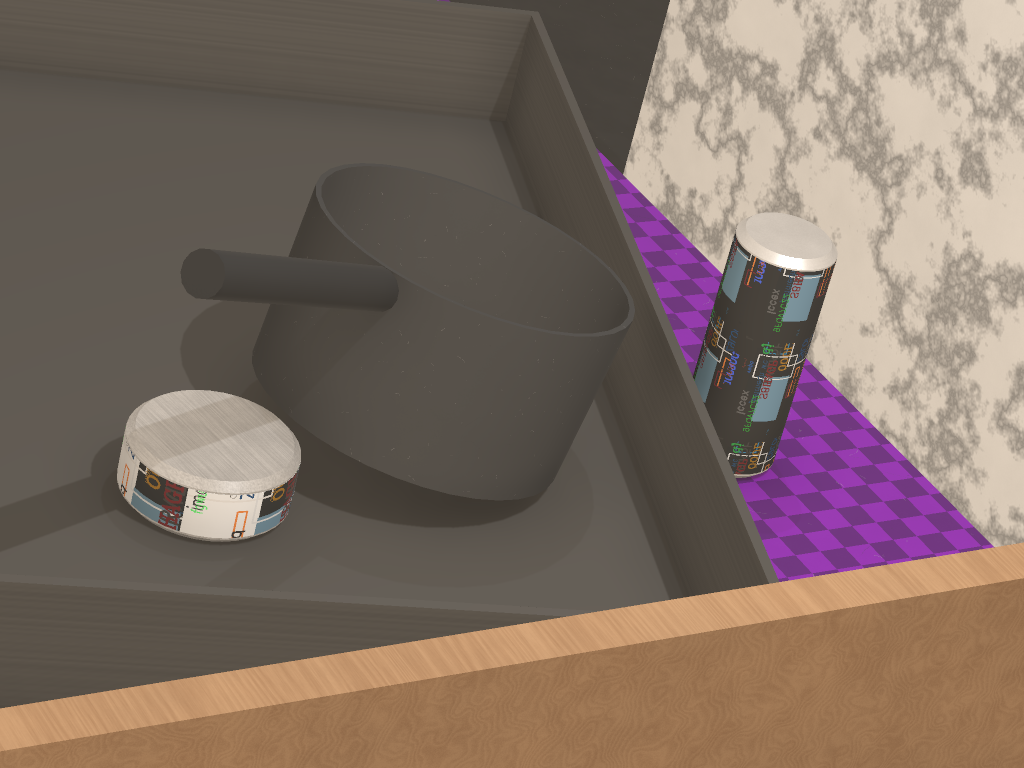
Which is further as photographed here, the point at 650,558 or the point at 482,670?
the point at 650,558

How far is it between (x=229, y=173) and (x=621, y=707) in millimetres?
766

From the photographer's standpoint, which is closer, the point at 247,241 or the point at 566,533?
the point at 566,533

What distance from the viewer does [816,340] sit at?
86.52 inches

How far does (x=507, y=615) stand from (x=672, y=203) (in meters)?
0.874

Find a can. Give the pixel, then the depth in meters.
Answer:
(208, 465), 1.597 meters

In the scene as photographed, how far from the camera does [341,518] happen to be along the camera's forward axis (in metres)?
1.647

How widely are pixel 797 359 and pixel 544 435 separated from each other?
157mm

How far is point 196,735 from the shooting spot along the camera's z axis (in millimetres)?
1109

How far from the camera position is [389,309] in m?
1.604

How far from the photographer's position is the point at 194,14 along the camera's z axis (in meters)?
1.961

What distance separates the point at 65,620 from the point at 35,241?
16.05 inches

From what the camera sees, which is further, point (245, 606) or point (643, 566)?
point (643, 566)

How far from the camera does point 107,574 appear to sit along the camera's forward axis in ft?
5.139

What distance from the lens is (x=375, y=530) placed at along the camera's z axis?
5.395 feet

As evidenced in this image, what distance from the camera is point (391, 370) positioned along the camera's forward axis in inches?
63.45

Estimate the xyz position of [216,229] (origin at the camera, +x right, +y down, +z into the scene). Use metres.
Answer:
(-0.162, -0.084, 1.855)

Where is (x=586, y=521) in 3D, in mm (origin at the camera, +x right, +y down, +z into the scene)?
(37, 69, 1692)
